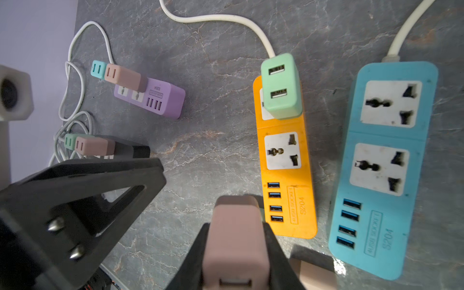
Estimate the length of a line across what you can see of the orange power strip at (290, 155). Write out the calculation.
Physical size: about 4.8 cm
Edge pixels: (260, 159), (308, 154)
Apparent size = sqrt((308 - 260)^2 + (159 - 154)^2) = 48 px
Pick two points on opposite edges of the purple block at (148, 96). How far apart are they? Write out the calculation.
Physical size: about 4.8 cm
Edge pixels: (145, 108), (154, 79)
Apparent size = sqrt((154 - 145)^2 + (108 - 79)^2) = 30 px
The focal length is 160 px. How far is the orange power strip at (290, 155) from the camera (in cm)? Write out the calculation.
Distance = focal length * physical size / apparent size = 160 * 4.8 / 48 = 16.0 cm
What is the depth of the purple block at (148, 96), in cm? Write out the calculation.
Distance = focal length * physical size / apparent size = 160 * 4.8 / 30 = 25.6 cm
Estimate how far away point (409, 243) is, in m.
0.14
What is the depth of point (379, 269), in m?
0.13
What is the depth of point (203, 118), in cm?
25.4
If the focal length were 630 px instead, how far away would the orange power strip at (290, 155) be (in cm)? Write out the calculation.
Distance = focal length * physical size / apparent size = 630 * 4.8 / 48 = 63.0 cm
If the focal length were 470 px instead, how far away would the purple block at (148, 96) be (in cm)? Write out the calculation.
Distance = focal length * physical size / apparent size = 470 * 4.8 / 30 = 75.2 cm
